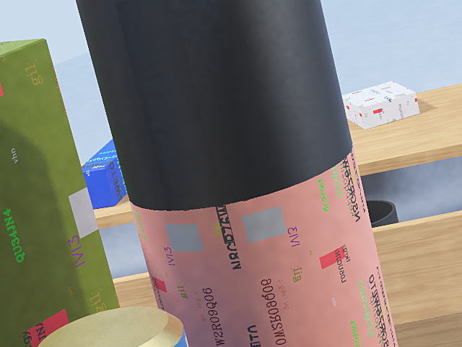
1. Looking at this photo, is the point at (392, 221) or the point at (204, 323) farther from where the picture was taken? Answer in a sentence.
The point at (392, 221) sits farther back.
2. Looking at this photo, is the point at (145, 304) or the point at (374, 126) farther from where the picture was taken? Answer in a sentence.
The point at (374, 126) sits farther back.
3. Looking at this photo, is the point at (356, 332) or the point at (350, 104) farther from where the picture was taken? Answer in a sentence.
The point at (350, 104) sits farther back.
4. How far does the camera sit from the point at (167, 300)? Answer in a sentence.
I'd estimate 1.8 feet.
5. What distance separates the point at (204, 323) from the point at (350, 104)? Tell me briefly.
Looks like 4.0 feet.
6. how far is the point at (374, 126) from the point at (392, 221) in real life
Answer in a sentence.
They're about 0.8 feet apart.
